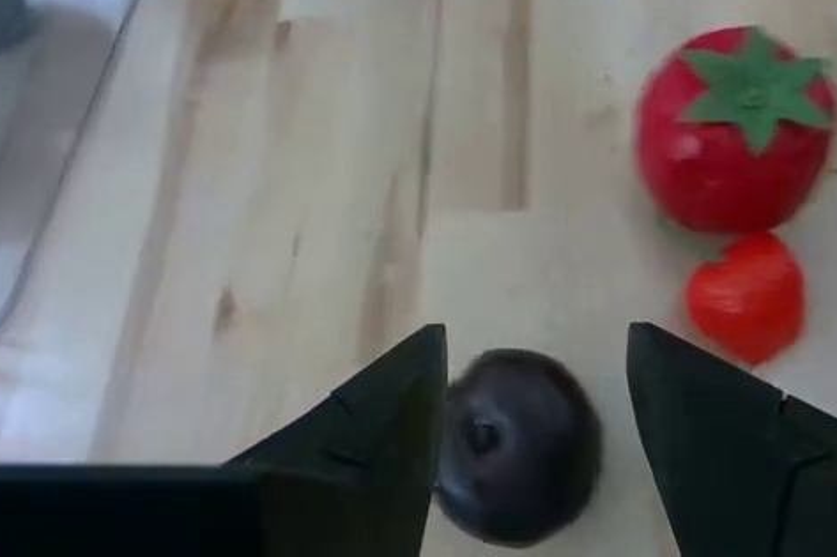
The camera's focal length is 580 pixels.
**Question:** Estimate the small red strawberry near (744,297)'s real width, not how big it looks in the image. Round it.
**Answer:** 0.04 m

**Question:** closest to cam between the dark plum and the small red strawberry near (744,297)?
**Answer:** the dark plum

